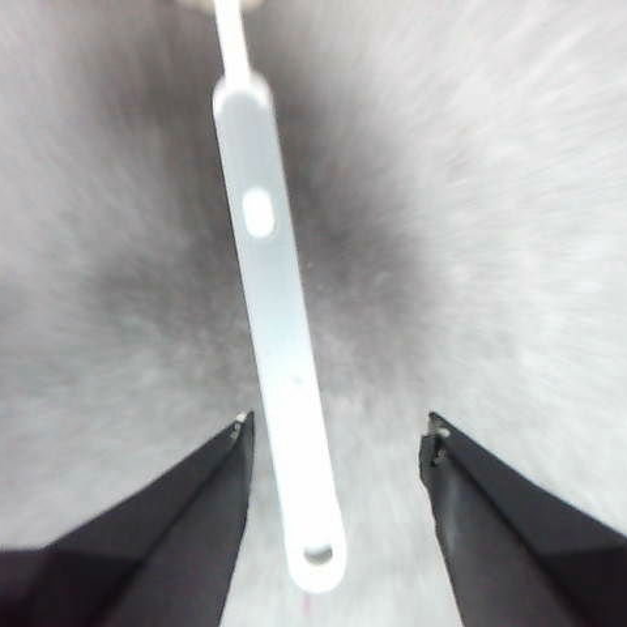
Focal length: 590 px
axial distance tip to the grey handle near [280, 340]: 6.3 cm
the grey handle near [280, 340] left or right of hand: left
